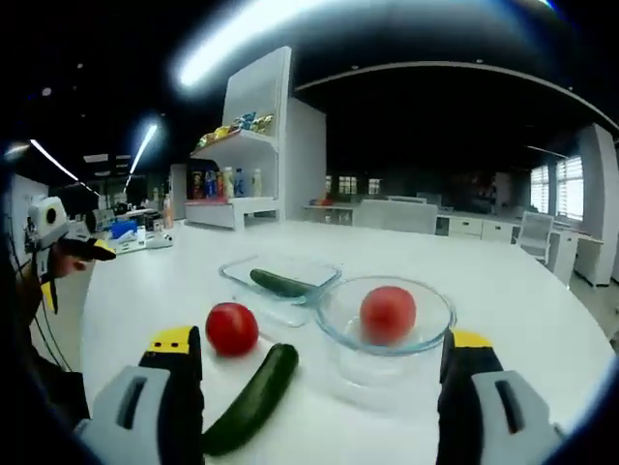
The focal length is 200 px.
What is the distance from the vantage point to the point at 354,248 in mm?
708

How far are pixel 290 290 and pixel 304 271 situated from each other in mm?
55

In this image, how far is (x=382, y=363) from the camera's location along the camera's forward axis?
0.646 ft

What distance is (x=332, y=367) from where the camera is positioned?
19.7 centimetres

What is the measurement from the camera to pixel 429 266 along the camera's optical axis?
50.8 cm

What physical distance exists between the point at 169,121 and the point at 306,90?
3342 millimetres

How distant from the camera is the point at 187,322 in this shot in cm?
25.4

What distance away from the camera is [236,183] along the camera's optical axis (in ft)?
4.375

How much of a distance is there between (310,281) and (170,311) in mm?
272

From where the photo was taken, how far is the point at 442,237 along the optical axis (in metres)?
0.865

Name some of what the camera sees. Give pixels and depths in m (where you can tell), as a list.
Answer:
- rectangular tray (237, 276)
- loose cucumber (253, 397): 0.123 m
- loose tomato (232, 327): 0.199 m
- table (542, 291)
- round bowl (426, 334)

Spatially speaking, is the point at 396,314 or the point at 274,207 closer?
the point at 396,314

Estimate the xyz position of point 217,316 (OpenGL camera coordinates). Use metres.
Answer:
(-0.120, -0.096, -0.203)

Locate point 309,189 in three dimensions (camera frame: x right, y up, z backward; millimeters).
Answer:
(-178, 769, -3462)

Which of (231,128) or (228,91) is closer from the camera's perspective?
(231,128)

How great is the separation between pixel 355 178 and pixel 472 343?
13.044 feet

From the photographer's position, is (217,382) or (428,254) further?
(428,254)

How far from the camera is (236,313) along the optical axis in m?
0.212
